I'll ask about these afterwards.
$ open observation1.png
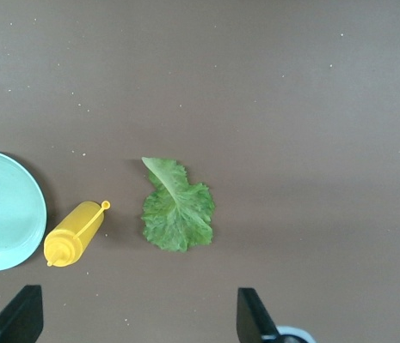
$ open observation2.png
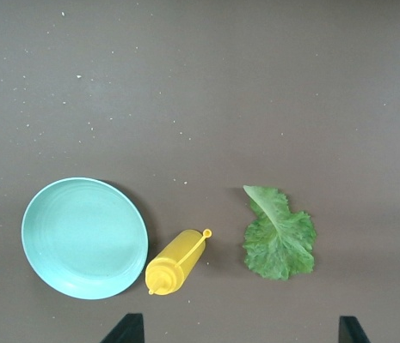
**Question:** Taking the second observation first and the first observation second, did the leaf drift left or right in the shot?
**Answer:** left

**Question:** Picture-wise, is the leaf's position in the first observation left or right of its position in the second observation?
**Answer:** left

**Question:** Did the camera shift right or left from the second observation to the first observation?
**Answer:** right

